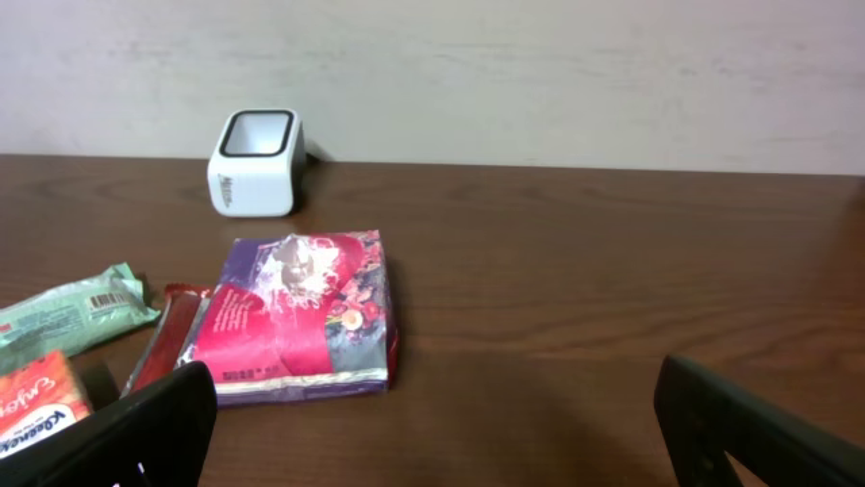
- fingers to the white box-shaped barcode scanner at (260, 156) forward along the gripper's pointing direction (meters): 0.379
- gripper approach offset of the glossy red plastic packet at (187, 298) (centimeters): 21.1
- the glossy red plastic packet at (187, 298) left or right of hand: left
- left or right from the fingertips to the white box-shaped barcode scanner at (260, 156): left
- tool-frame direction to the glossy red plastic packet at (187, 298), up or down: down
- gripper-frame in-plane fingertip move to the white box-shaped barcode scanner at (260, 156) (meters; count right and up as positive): (-0.178, -0.037)
